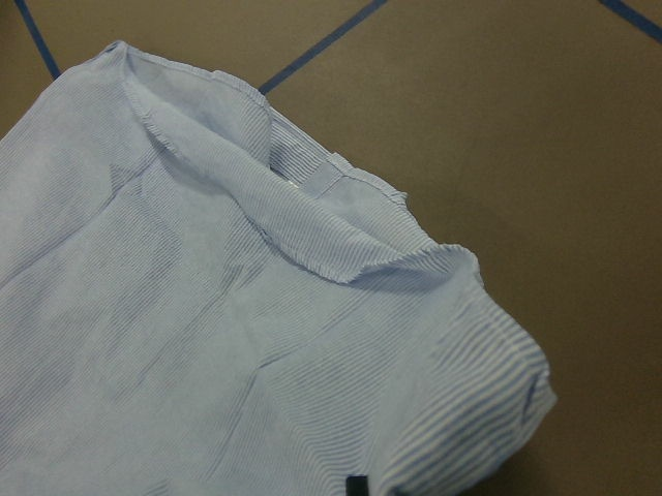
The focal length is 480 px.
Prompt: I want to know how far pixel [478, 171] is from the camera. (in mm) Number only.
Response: 335

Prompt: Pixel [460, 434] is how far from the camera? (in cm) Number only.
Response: 17.2

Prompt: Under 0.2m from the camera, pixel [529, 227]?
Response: No.

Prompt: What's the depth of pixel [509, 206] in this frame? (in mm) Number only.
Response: 321

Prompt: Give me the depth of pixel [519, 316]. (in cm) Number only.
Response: 29.6

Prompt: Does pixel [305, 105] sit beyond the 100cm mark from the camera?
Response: No.

